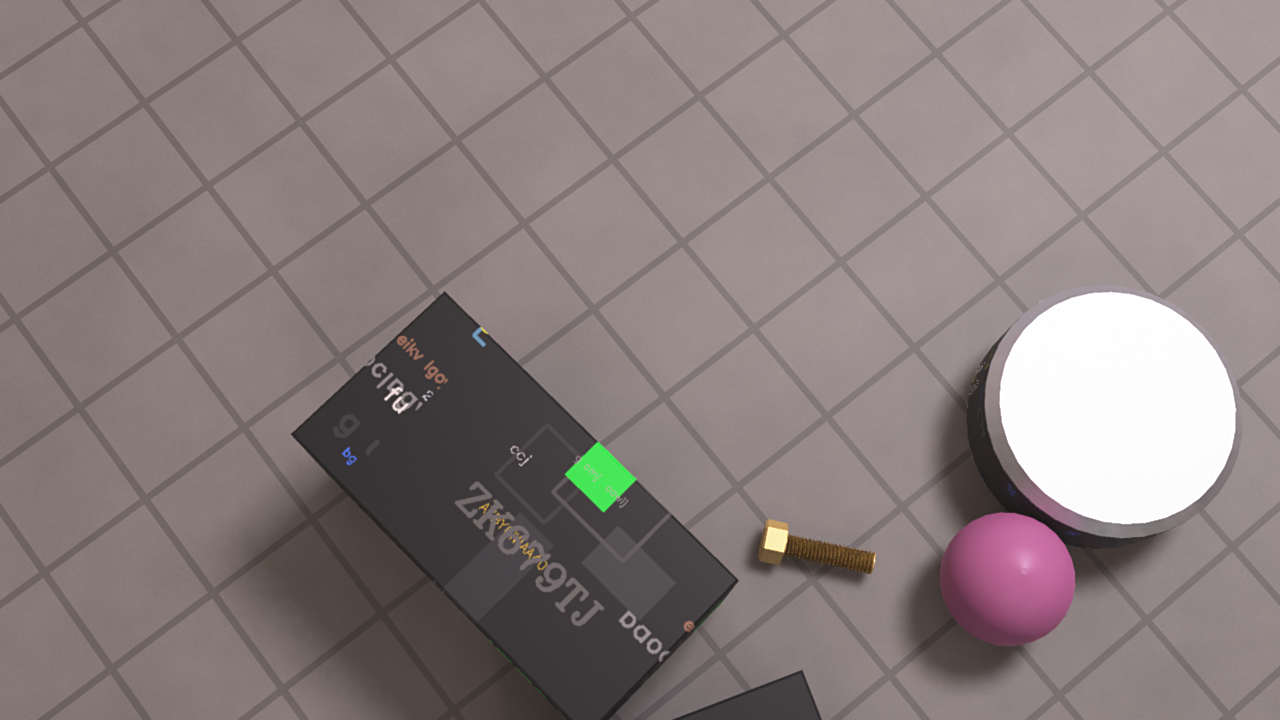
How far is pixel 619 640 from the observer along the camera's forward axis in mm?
450

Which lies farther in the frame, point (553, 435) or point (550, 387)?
point (550, 387)

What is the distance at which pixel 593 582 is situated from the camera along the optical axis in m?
0.454

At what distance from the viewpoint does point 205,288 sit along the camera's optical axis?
547mm

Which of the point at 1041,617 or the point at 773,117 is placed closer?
the point at 1041,617

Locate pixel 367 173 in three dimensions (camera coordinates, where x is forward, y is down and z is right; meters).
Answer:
(0.559, -0.067, -0.097)

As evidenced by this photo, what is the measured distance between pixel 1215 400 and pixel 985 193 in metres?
0.110

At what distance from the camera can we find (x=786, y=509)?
53.3 cm

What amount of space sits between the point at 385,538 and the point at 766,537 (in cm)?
12.8

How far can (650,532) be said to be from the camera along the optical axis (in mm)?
458

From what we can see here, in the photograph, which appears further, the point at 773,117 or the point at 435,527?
the point at 773,117

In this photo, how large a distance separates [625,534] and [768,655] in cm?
9.2

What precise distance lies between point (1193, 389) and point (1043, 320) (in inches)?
2.09

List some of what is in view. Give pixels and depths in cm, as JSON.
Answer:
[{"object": "bolt", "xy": [810, 550], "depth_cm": 52.1}, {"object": "ball", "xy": [1007, 579], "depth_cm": 48.7}]

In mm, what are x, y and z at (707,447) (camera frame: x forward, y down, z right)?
(538, 30, 23)

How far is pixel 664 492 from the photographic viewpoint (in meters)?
0.533

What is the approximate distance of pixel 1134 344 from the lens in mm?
514

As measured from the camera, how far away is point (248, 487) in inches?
20.87
